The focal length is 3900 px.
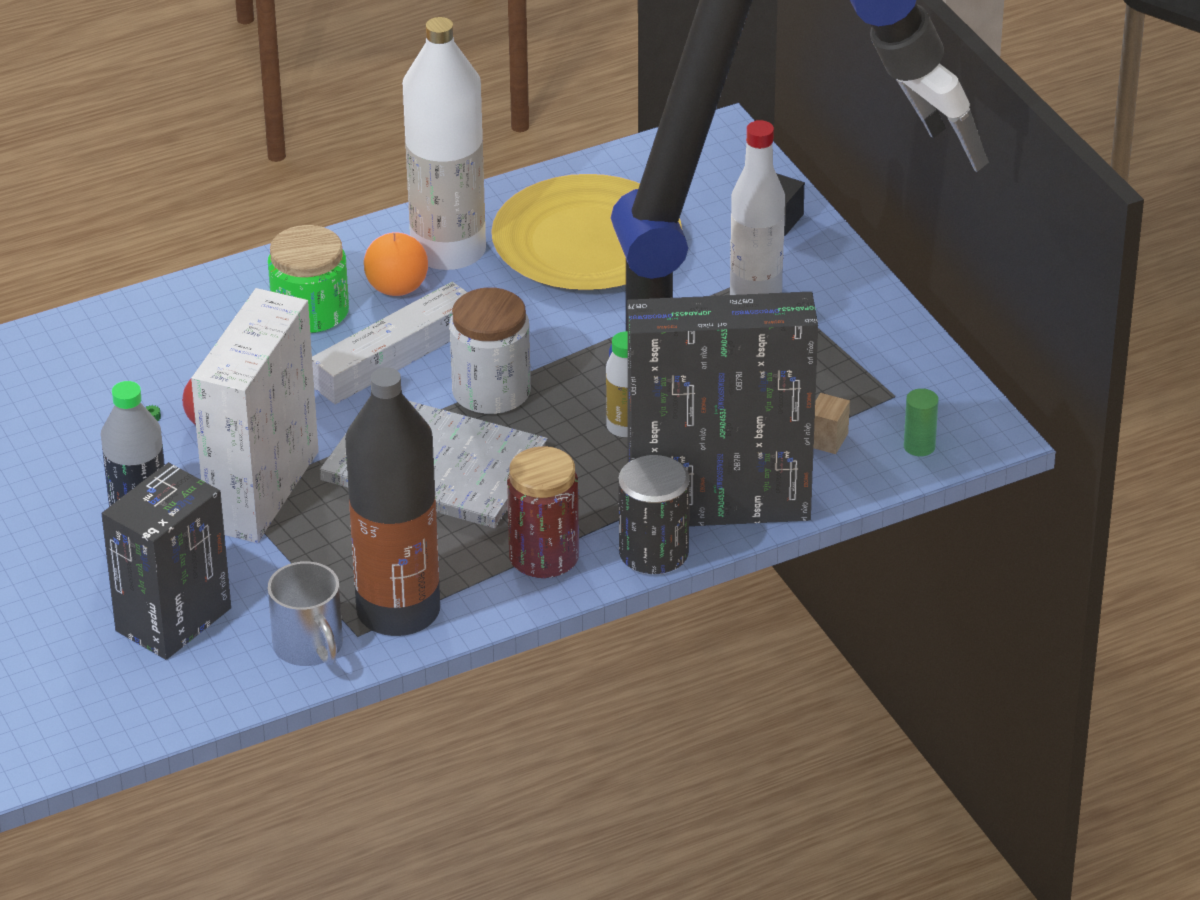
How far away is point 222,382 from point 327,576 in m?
0.228

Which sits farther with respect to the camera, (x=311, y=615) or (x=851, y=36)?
(x=851, y=36)

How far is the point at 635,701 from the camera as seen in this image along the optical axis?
5.070m

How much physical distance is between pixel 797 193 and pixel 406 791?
0.963 m

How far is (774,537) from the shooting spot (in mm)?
4150

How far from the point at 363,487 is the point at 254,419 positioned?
0.654ft

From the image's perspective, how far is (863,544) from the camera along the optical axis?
195.28 inches

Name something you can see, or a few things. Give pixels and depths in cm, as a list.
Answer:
- box (257, 411): 405.8 cm
- cylinder (921, 422): 421.8 cm

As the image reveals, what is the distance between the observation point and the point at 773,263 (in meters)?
4.410

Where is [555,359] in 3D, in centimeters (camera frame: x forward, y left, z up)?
(438.1, 5.0, 10.2)

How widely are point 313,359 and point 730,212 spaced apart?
571 mm

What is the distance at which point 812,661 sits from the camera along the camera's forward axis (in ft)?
16.815

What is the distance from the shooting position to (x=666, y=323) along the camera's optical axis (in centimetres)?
399.5

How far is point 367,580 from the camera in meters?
3.997

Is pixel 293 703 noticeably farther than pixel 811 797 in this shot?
No

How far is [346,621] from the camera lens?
4.052 m

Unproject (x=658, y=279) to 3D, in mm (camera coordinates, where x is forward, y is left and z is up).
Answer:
(4238, -64, 185)

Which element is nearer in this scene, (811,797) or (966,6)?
(811,797)
